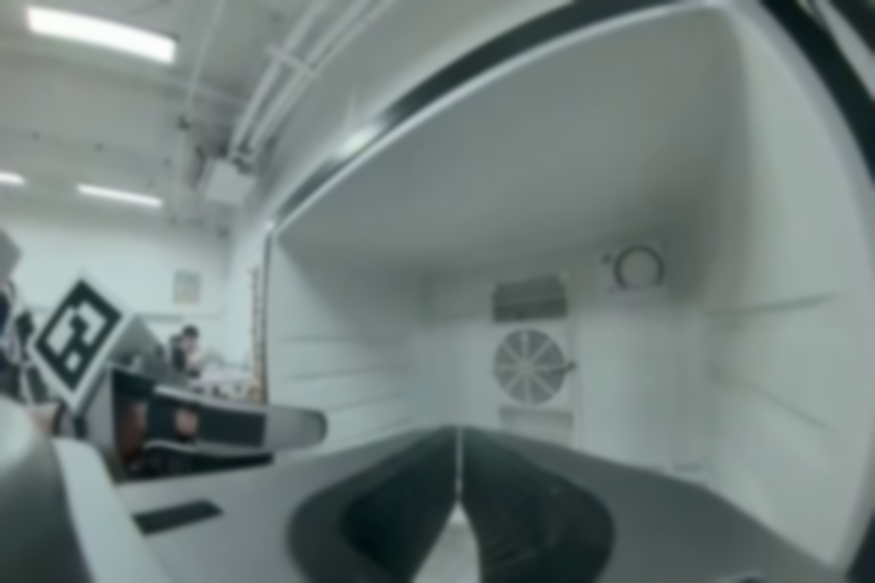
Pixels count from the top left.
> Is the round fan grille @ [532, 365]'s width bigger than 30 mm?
yes
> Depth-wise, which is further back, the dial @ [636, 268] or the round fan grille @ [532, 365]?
round fan grille
